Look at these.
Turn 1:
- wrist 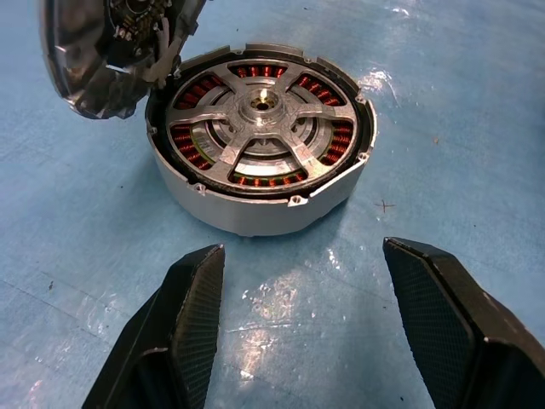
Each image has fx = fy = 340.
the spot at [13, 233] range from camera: 130 millimetres
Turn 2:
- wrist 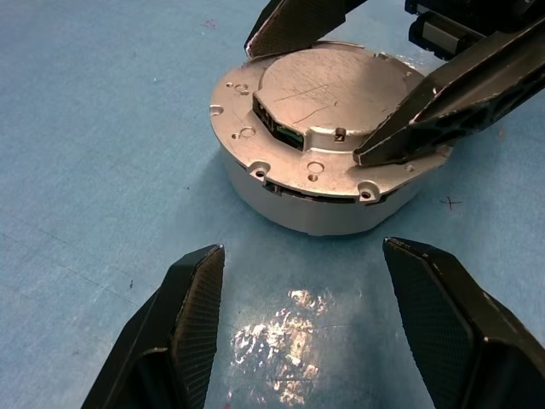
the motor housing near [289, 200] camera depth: 111 millimetres
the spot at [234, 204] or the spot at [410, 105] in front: the spot at [410, 105]
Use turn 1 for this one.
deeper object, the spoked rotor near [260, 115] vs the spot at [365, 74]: the spot at [365, 74]
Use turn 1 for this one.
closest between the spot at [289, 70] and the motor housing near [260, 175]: the motor housing near [260, 175]
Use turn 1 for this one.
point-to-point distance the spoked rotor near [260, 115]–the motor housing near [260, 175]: 26 millimetres
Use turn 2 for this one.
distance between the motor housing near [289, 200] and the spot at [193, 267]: 41 millimetres
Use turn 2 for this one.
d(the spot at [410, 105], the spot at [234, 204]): 80 millimetres
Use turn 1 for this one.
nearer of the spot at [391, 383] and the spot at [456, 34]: the spot at [391, 383]
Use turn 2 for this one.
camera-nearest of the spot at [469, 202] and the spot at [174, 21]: the spot at [469, 202]
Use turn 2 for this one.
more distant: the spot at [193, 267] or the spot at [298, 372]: the spot at [298, 372]
